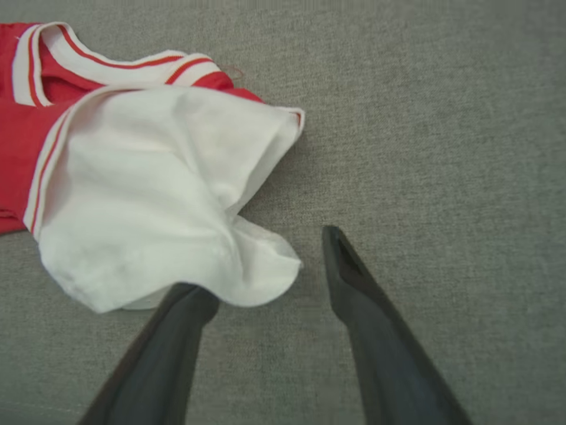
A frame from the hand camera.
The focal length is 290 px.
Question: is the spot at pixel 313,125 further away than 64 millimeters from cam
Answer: Yes

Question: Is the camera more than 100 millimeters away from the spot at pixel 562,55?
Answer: Yes

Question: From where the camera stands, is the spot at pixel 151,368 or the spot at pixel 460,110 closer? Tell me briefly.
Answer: Closer: the spot at pixel 151,368

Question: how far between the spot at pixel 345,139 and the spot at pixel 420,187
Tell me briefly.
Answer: Just about 38 millimeters.

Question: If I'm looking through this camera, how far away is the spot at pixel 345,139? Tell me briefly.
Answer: Roughly 135 millimeters from the viewpoint.

